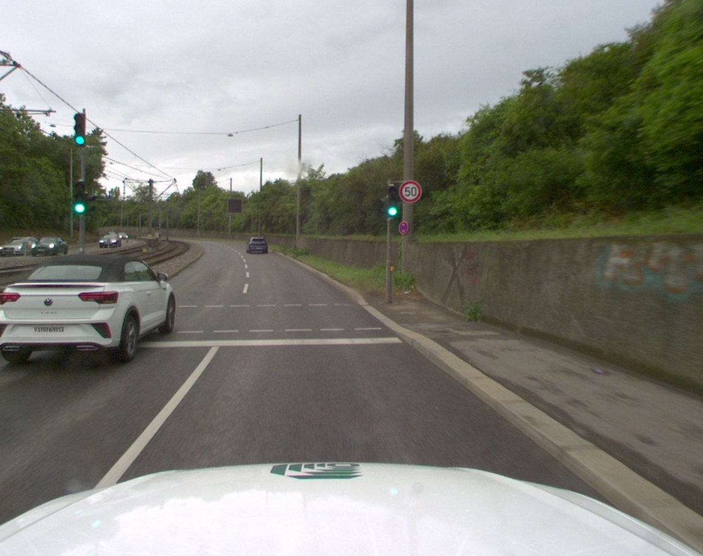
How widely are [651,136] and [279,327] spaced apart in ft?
23.4

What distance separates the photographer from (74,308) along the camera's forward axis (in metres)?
6.25

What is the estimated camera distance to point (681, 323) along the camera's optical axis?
588cm

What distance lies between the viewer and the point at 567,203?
1219cm

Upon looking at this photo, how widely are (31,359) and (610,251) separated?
23.7 ft

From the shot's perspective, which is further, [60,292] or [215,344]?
[215,344]

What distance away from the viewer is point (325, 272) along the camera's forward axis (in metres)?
24.7

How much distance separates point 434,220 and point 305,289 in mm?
4897

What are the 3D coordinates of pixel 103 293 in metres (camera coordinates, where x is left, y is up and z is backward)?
(3.17, -0.20, -6.69)

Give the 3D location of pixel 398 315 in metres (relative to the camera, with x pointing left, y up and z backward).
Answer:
(-1.03, -0.83, -12.64)

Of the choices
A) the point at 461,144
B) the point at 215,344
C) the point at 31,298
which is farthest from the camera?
the point at 461,144

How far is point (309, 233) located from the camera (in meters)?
45.7

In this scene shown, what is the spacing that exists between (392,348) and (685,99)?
5238mm

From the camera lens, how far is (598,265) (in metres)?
7.45

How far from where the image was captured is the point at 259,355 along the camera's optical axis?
7977 mm

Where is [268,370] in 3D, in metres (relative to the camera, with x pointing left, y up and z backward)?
(1.10, -1.17, -7.03)

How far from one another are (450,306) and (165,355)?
7671 millimetres

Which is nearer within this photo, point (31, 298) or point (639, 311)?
point (31, 298)

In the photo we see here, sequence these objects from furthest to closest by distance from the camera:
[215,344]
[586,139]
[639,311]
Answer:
[586,139]
[215,344]
[639,311]

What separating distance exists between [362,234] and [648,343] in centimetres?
2057

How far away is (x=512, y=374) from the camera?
21.2ft

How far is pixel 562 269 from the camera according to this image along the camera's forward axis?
8397 millimetres
